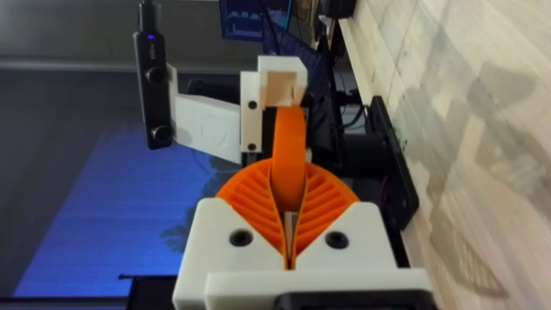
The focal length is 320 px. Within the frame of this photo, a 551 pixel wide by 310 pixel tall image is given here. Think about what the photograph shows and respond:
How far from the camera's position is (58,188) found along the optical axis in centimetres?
289.8

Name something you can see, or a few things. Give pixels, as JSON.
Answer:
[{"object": "white holder", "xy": [280, 86]}]

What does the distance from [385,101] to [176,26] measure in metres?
3.848

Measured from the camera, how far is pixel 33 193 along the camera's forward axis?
2.855 metres

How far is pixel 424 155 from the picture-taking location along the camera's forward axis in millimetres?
363

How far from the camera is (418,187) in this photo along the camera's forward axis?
0.377m

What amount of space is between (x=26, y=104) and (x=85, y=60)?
792 millimetres

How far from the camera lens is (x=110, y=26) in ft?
11.511

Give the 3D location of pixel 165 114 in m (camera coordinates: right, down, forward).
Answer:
(-0.136, -0.044, 0.379)

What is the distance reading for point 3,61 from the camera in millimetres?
3681

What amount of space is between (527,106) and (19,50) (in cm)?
480.4

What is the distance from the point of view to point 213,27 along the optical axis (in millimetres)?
3843

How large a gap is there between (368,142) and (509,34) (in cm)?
23.6

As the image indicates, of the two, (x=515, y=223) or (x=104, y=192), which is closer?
(x=515, y=223)

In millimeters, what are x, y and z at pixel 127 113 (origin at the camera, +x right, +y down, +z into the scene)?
(-1662, -410, 3458)

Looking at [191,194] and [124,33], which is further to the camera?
[124,33]

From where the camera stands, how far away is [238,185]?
142 mm
